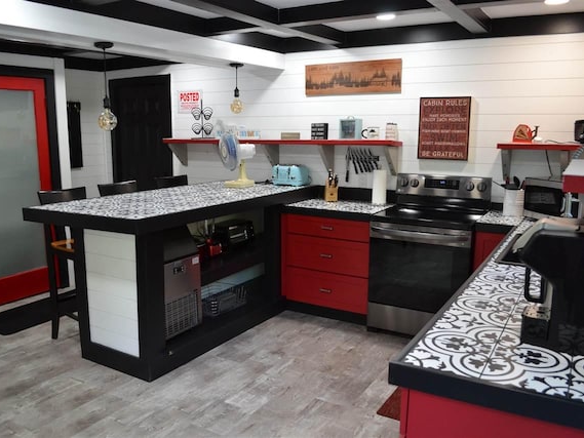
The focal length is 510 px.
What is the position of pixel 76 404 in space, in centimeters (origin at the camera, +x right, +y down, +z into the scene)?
(-125, 107, 295)

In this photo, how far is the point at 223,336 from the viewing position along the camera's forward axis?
151 inches

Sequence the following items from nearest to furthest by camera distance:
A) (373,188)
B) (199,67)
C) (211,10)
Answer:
(211,10)
(373,188)
(199,67)

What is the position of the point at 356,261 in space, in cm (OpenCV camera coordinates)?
(52, 34, 414)

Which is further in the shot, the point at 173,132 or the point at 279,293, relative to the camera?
the point at 173,132

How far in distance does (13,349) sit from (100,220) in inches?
58.2

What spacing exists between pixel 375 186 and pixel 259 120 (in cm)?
145

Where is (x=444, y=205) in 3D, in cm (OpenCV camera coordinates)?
(127, -11, 426)

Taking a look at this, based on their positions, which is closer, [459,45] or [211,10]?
[211,10]

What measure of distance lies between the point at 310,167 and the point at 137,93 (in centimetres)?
242

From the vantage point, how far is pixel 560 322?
4.98 feet

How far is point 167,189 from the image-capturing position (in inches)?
174

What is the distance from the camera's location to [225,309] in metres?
4.09

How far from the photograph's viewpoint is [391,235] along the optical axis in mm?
3905

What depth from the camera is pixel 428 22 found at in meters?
4.12

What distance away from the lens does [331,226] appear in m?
4.22

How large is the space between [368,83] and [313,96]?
56 cm

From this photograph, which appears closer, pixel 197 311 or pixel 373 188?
pixel 197 311

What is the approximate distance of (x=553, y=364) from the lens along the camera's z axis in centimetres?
145

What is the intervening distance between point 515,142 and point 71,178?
4525 mm

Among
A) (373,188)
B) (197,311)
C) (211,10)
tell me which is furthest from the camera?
(373,188)

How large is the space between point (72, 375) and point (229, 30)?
2.69 m

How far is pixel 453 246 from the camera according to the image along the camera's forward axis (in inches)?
146
